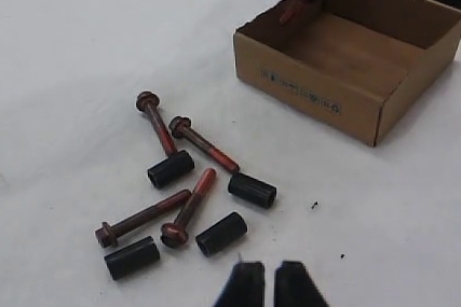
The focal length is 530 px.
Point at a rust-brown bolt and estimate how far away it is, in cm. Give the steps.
Pixel: (107, 236)
Edge pixels: (98, 238), (185, 203)
Apparent size = √((185 − 98)² + (238 − 203)²) = 94 px
Actual size ≈ 6.6 cm
Distance from the camera = focal length × actual size / apparent size = 530 × 6.6 / 94 = 37.2 cm
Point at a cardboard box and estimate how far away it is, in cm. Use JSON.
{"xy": [354, 59], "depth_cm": 51.2}
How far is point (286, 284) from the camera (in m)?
0.114
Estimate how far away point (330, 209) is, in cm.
39.0
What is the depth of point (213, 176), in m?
0.407
